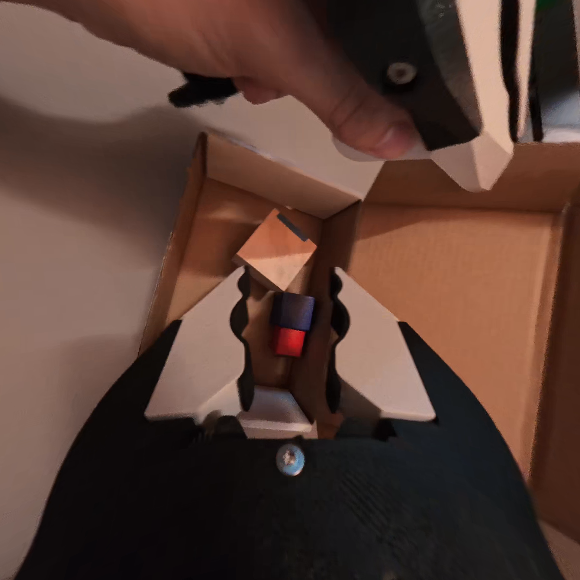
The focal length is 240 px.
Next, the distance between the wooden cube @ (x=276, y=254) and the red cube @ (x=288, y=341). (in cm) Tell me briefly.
Around 6.2 centimeters.

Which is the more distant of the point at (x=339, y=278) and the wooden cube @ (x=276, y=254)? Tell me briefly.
The wooden cube @ (x=276, y=254), it's more distant.

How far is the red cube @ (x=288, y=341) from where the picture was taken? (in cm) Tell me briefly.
17.3 centimeters.

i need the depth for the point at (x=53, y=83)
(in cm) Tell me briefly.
15.2 centimeters.

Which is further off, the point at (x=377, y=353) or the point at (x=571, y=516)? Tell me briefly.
That would be the point at (x=571, y=516).

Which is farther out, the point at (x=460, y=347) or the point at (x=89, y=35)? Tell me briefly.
the point at (x=89, y=35)

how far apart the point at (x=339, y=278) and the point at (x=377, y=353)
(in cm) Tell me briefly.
Approximately 5.1 centimeters.

